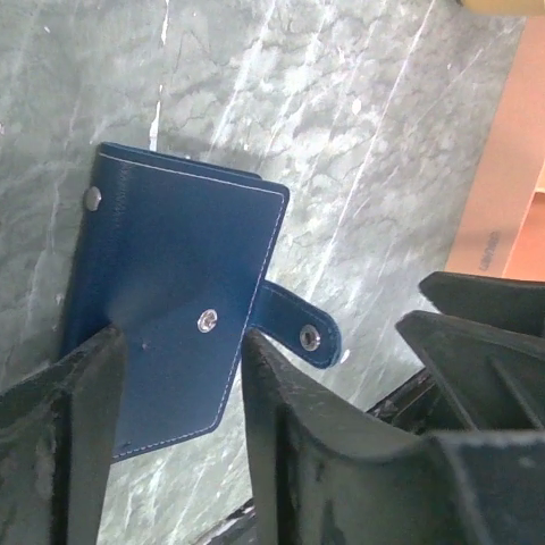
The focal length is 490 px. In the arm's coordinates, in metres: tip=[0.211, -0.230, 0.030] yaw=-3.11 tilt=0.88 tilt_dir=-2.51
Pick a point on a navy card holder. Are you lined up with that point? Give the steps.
Navy card holder: at (183, 216)
Spot straight below the gripper: (153, 317)
Offset right in the image ≈ 0.012 m
Offset up in the image ≈ 0.032 m
Image right, in the arm's axes = (cos(yaw), sin(yaw)) = (cos(-3.11), sin(-3.11)) = (-1.000, -0.032)
Image up, in the arm's axes = (-sin(yaw), cos(yaw)) = (0.032, -1.000)
Move = offset right · image right + offset up · image up = 0.012 · (-1.000, -0.032) + 0.032 · (0.032, -1.000) = (-0.011, -0.032) m
Target = tip + move = (0.211, -0.230) + (-0.011, -0.032) = (0.200, -0.262) m
Length of the move = √((-0.011)² + (-0.032)²) = 0.034 m
Lined up (within 0.02 m)? 0.034 ≥ 0.02, so no
